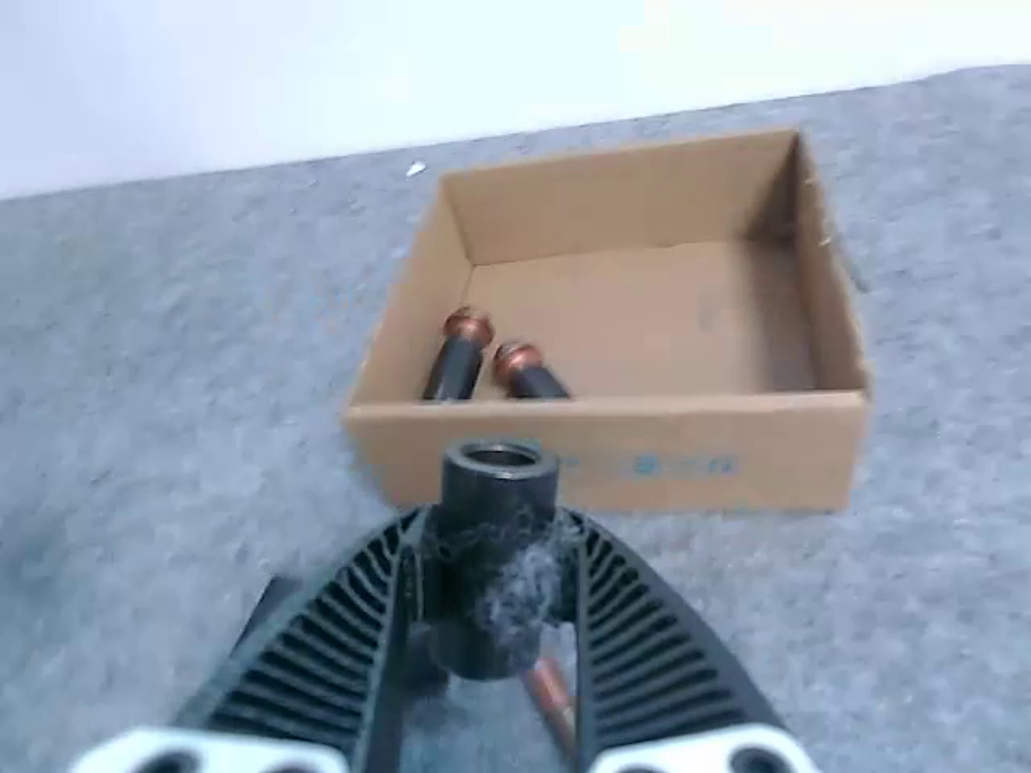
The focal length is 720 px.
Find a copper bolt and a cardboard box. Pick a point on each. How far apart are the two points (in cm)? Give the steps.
Copper bolt: pixel (467, 322), depth ≈ 29.9 cm
Cardboard box: pixel (670, 272), depth ≈ 32.1 cm
Gap across the image ≈ 9.1 cm
Depth gap = 32.1 − 29.9 = 2.2 cm
Straight-line distance = √(gap across the image² + depth gap²) = √(9.1² + 2.2²) = 9.4 cm
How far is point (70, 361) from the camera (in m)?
0.374
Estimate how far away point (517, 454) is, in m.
0.116
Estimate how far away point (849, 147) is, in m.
0.369
